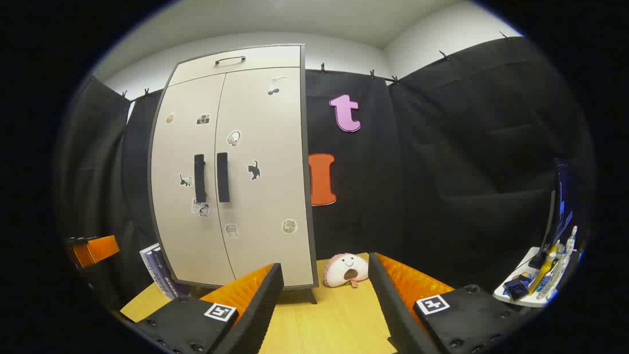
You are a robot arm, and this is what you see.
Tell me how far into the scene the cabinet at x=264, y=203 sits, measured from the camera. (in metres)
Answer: 0.502 metres
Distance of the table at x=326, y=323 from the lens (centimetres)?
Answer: 43.5 centimetres
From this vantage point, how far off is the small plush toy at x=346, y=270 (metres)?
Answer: 0.704 metres
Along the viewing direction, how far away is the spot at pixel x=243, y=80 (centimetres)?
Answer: 50.6 centimetres
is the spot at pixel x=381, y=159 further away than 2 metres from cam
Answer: no
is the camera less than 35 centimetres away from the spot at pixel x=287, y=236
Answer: no
